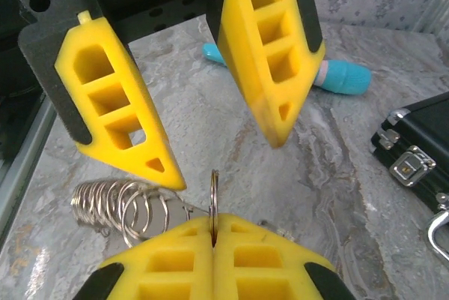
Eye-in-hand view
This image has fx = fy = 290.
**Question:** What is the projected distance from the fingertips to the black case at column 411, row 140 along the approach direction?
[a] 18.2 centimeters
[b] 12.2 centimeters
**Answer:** [a]

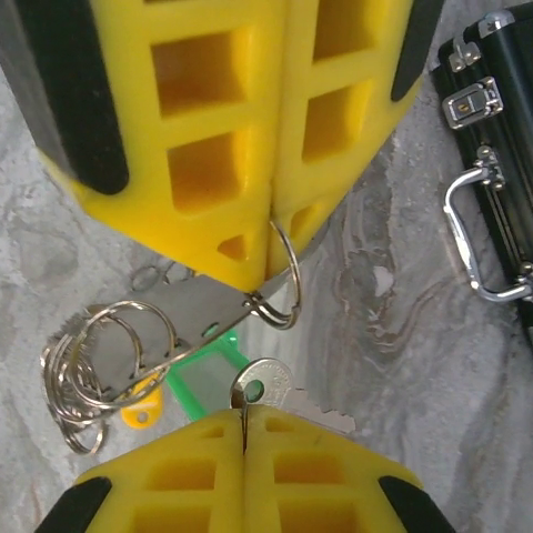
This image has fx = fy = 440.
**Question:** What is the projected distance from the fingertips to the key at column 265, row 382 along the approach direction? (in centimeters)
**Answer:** 0.6 centimeters

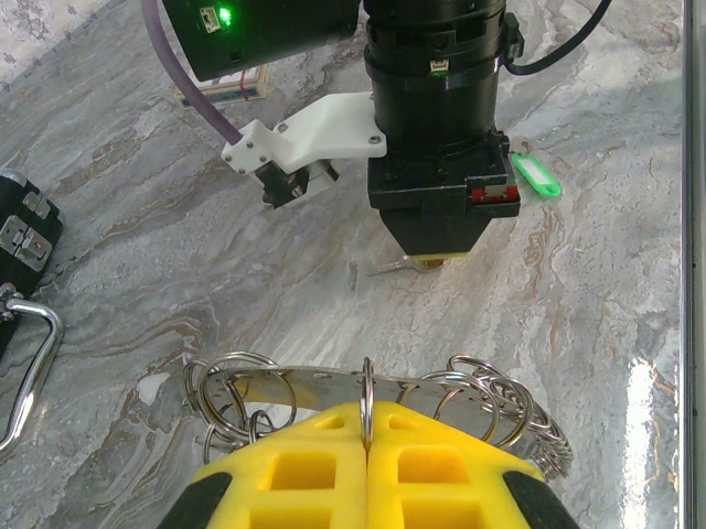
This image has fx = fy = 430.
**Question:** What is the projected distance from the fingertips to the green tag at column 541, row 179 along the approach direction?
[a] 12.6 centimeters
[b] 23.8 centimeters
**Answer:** [b]

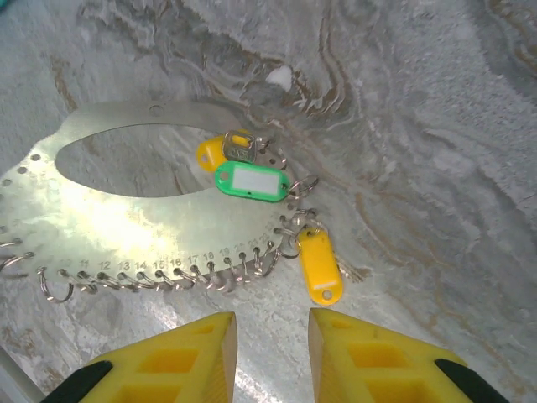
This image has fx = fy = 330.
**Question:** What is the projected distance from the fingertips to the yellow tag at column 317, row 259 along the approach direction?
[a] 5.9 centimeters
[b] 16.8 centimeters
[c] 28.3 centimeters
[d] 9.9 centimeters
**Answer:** [d]

